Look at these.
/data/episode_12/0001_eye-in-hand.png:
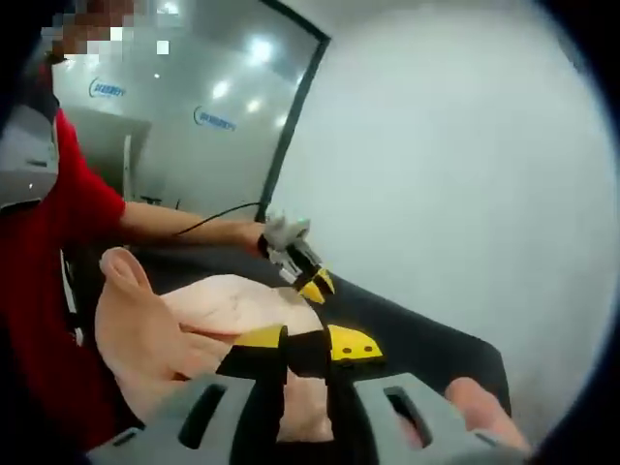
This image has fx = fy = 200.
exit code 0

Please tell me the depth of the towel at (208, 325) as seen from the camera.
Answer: About 8.9 inches.
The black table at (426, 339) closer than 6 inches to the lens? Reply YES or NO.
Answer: NO.
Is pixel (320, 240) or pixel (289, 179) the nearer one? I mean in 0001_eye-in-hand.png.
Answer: Pixel (320, 240).
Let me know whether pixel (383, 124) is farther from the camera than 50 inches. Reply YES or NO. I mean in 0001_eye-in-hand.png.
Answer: NO.
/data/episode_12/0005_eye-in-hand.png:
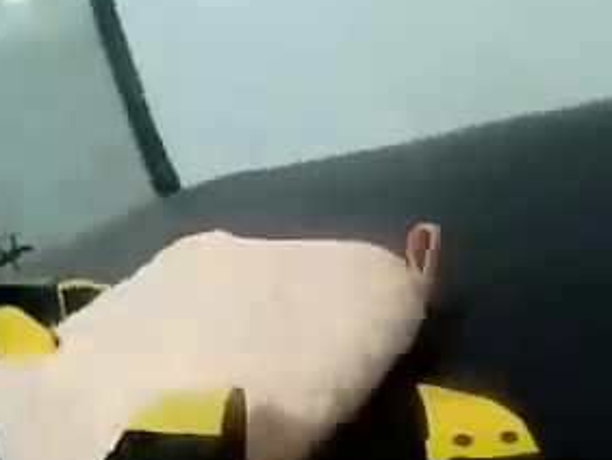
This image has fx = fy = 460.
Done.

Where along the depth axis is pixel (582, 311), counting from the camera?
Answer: About 6.3 inches.
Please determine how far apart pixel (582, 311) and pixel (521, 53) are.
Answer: About 18.2 inches.
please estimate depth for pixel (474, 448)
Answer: About 3.2 inches.
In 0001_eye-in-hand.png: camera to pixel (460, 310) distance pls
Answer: About 17.5 inches.
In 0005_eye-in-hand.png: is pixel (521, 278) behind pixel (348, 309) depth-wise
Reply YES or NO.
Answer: YES.
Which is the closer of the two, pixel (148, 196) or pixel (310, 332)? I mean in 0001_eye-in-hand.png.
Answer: Pixel (310, 332).
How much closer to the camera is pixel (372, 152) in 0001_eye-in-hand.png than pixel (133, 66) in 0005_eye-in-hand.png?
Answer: 12.2 inches.
